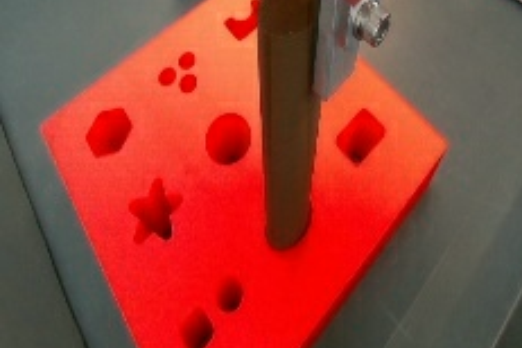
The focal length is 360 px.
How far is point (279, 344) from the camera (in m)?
0.21
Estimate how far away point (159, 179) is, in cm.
25.7
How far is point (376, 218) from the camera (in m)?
0.24
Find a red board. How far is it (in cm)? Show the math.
Position in the image: (159, 159)
Edges: (106, 75), (338, 307)
Apparent size = sqrt((338 - 106)^2 + (307 - 75)^2) = 328 px
Real size ≈ 23.2 cm
Depth = focal length * real size / apparent size = 360 * 23.2 / 328 = 25.5 cm
